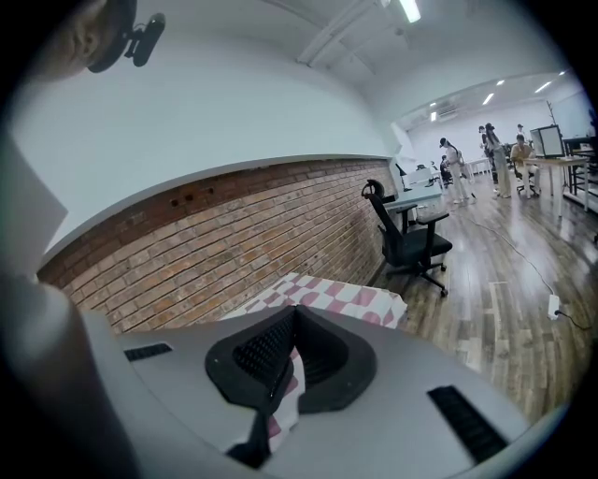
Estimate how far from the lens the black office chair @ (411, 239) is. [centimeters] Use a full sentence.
The black office chair @ (411, 239) lies at roughly 111.0 centimeters from the camera.

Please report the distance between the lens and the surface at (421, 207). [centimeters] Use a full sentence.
Measured from the camera, the surface at (421, 207) is 297.1 centimeters away.

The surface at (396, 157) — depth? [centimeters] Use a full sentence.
The estimated depth of the surface at (396, 157) from the camera is 212.9 centimeters.

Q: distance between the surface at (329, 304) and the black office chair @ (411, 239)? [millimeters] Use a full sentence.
The black office chair @ (411, 239) lies at a distance from the surface at (329, 304) of about 1154 millimeters.

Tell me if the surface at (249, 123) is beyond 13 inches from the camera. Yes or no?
Yes

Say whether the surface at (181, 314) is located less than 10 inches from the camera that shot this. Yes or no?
No

